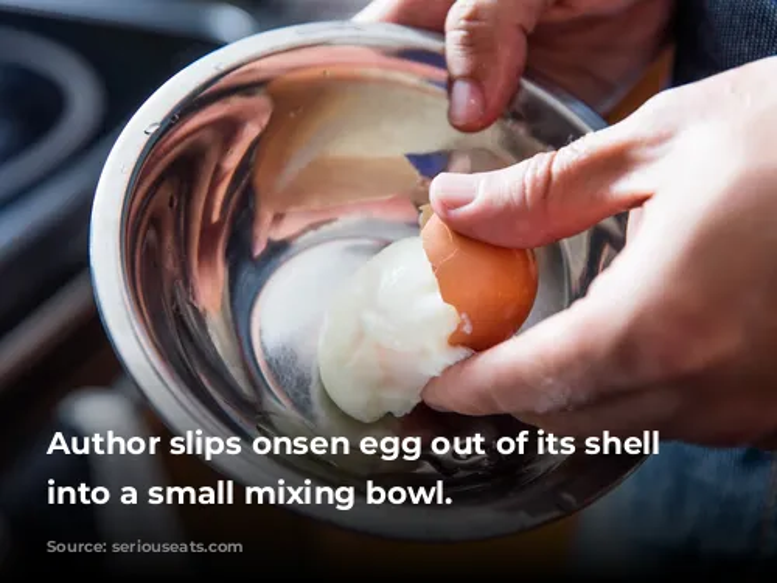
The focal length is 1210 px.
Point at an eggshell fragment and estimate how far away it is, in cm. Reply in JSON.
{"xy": [480, 285], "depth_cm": 32.9}
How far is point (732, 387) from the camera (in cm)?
29.5
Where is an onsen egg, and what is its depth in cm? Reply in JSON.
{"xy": [418, 317], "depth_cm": 34.1}
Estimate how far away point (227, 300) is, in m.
0.38
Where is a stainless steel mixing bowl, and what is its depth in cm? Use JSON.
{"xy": [291, 237], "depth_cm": 40.8}
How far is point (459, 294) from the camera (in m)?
0.33
